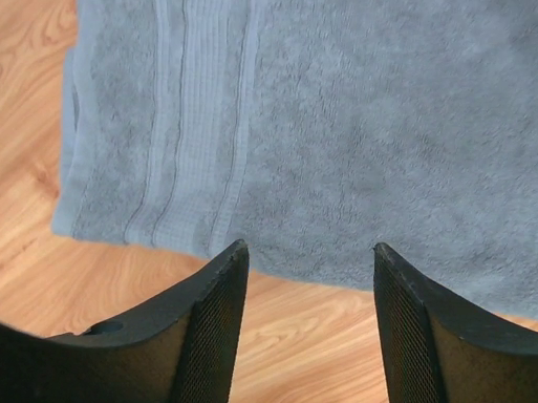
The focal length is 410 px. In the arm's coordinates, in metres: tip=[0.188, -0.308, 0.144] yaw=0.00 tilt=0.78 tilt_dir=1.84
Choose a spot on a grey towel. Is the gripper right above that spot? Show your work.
Grey towel: at (311, 115)
Spot straight below the gripper: (356, 213)
Error right in the picture ~ -0.028 m
Error up in the picture ~ 0.059 m
Picture right, in the arm's axes = (cos(yaw), sin(yaw)) = (cos(0.00), sin(0.00)) = (1.000, 0.000)
Picture up, in the arm's axes = (-sin(yaw), cos(yaw)) = (0.000, 1.000)
Move = error right * picture right + error up * picture up = -0.028 * (1.000, 0.000) + 0.059 * (0.000, 1.000) = (-0.028, 0.059) m
New position = tip + move = (0.188, -0.308) + (-0.028, 0.059) = (0.160, -0.249) m
Length of the move = sqrt((-0.028)**2 + 0.059**2) = 0.065 m
Lined up (within 0.02 m)? 0.065 >= 0.02, so no
